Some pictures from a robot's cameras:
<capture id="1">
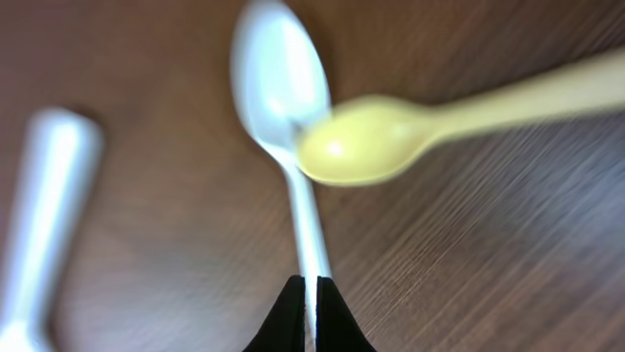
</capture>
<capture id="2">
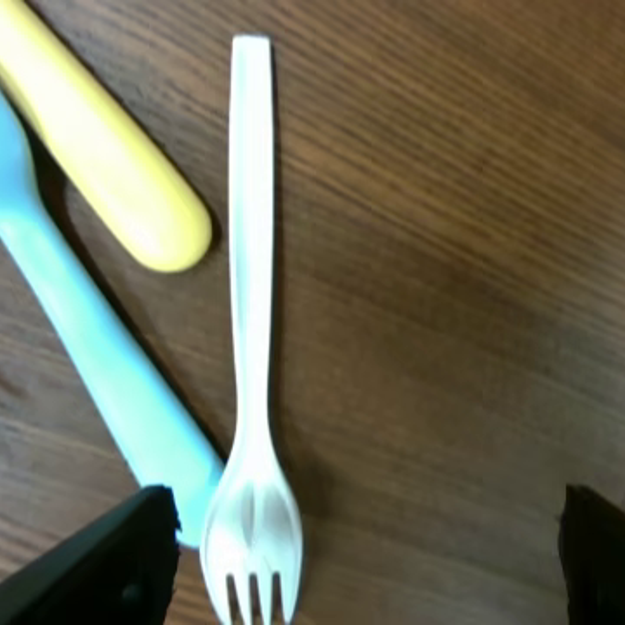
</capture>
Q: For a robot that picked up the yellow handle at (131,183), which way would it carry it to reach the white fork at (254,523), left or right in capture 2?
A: right
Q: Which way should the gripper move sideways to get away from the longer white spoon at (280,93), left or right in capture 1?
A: right
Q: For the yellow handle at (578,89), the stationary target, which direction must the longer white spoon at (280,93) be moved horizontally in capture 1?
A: right
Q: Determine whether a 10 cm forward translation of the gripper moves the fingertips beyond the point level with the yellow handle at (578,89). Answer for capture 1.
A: yes
